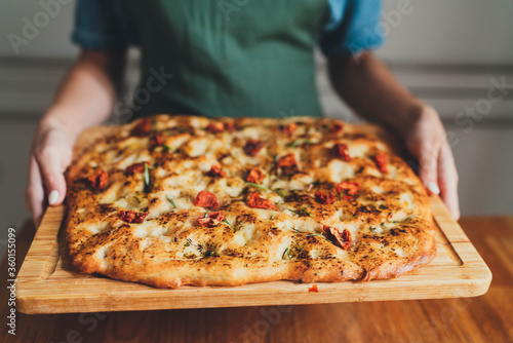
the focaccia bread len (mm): 341
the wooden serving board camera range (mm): 569
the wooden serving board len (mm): 398
